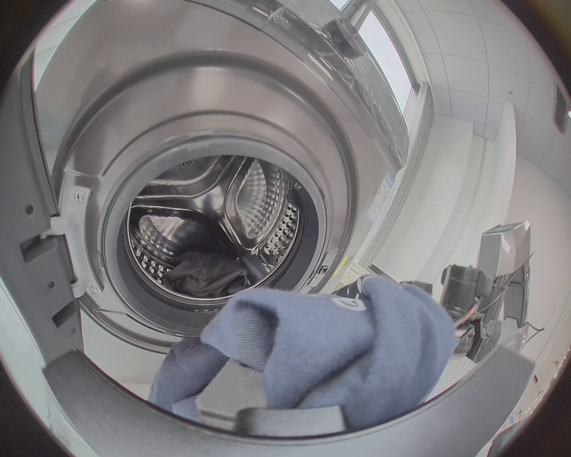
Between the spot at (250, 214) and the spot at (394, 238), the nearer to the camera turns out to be the spot at (250, 214).
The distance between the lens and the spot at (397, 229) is 193.6cm.
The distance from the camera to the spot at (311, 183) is 18.9cm.
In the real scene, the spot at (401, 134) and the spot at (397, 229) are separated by 220.5cm, point to point.
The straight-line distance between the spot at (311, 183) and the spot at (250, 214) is 36.5cm.
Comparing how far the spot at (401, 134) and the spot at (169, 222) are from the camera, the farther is the spot at (169, 222).
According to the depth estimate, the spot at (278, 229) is 55.1cm from the camera.
